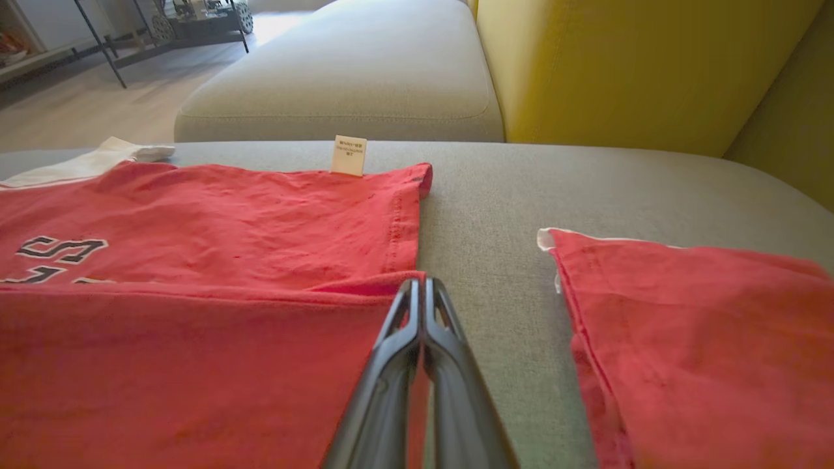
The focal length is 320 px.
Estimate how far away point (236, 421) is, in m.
0.130
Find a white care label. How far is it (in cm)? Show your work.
Location: (348, 150)
Opposite edges: (346, 173), (351, 137)
Size in pixels = sqrt((351 - 346)**2 + (173 - 137)**2) = 36 px
Physical size ~ 3.2 cm
Distance = focal length * physical size / size in pixels = 320 * 3.2 / 36 = 28.4 cm
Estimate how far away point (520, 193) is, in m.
0.262
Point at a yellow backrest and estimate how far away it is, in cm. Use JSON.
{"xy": [638, 73], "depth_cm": 39.2}
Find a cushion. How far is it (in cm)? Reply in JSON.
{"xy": [374, 72], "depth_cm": 55.0}
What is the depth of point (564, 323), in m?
0.173
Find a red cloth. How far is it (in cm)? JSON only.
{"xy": [702, 346], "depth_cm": 11.6}
